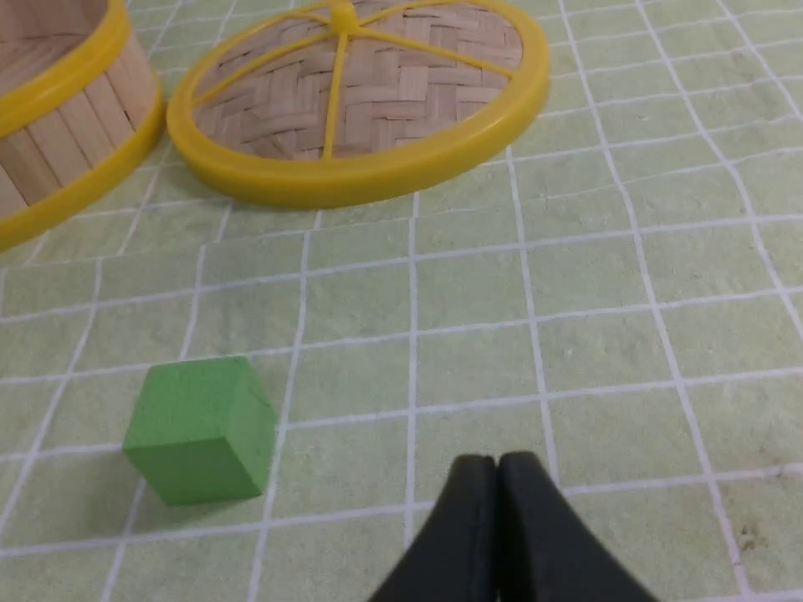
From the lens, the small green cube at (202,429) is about 23.8 centimetres away.
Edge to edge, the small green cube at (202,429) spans 5.2 centimetres.
